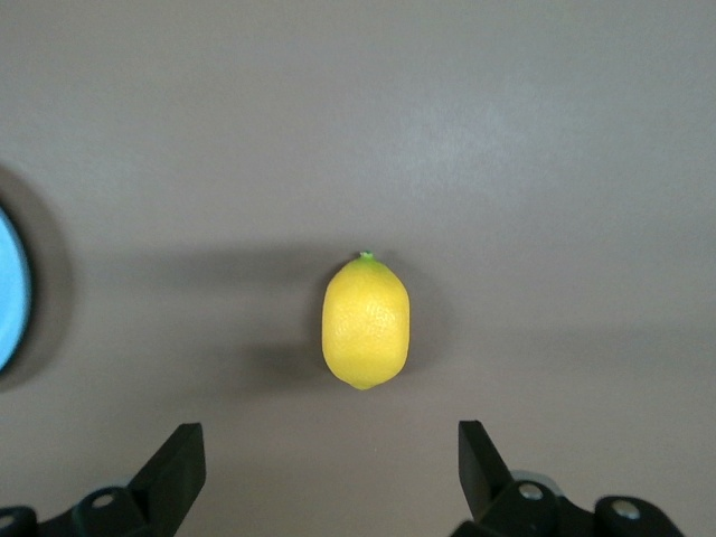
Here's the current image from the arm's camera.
how much to nudge the hand left or right for the blue plate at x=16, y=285
(A) left by 24 cm (B) right by 24 cm

A

Distance between end-effector fingertips and the lemon?
(A) 11 cm (B) 6 cm (C) 3 cm (D) 21 cm

A

how far is the blue plate in front of gripper along the direction its pointing
(A) 8 cm (B) 4 cm (C) 16 cm

C

